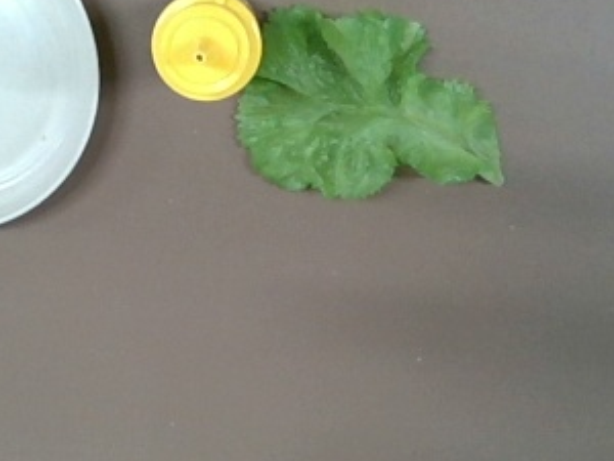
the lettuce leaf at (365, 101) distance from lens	0.478 meters.
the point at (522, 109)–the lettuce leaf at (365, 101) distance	0.097 meters.
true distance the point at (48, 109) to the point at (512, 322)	0.326 meters.
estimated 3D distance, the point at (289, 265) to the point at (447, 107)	0.139 meters.
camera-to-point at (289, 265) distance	0.516 meters.
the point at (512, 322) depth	0.534 meters.
